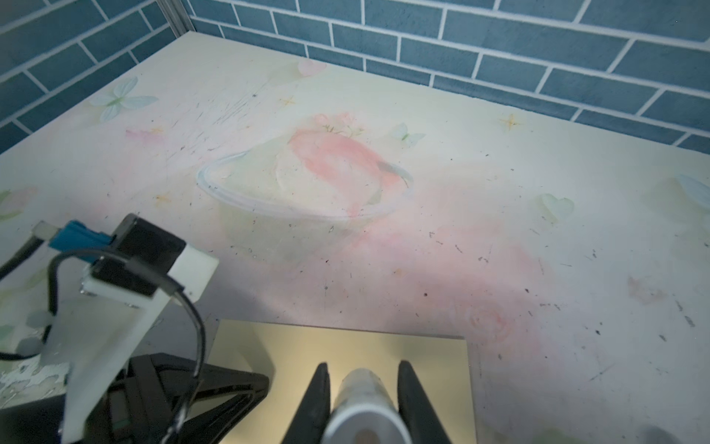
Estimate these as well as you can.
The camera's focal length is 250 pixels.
[request] The envelope at [345, 342] or the white tube at [361, 395], farther from camera?
[reply] The envelope
[request] How far does the camera sit from the spot at pixel [74, 384]? Measure in centimetres.
[reply] Roughly 11 cm
[request] Depth order question: does the spot at pixel [250, 282] come after the spot at pixel [494, 394] going away from the camera? Yes or no?
[reply] Yes
[request] What's the range from the camera to the spot at pixel [223, 14]? Measure in centimetres.
[reply] Roughly 51 cm
[request] How far does the camera sit from the spot at pixel [287, 368]? Measure in centimetres.
[reply] Roughly 21 cm
[request] Which one is deeper in the image, the spot at pixel [310, 306] or the spot at pixel [246, 31]?
[reply] The spot at pixel [246, 31]
[request] Kindly provide the distance between the white tube at [361, 395] and the envelope at [345, 342]. Measure in centimetres.
[reply] Roughly 15 cm
